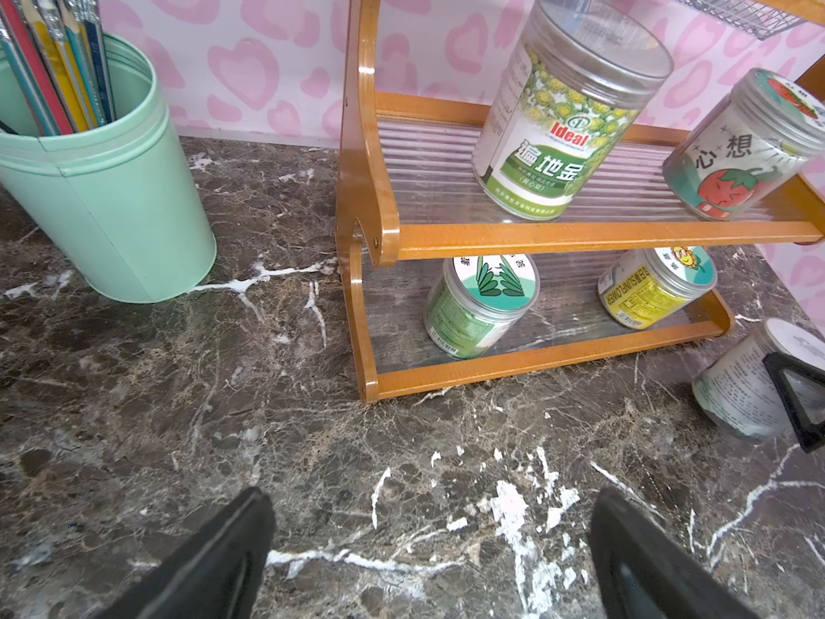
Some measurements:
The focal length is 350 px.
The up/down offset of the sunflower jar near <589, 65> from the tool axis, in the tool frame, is 11.1 cm up.
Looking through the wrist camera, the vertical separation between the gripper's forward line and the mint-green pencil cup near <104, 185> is 5.6 cm up.
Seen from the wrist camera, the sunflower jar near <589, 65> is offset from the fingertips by 8.0 cm right.
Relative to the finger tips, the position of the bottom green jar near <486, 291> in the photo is higher.
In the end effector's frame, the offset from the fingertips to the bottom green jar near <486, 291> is 4.6 cm right, 2.6 cm down and 19.1 cm forward.
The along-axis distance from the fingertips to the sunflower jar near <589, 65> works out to 14.2 cm.
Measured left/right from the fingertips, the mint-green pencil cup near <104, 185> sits 19.6 cm left.
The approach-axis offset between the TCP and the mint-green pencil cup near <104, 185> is 15.6 cm.
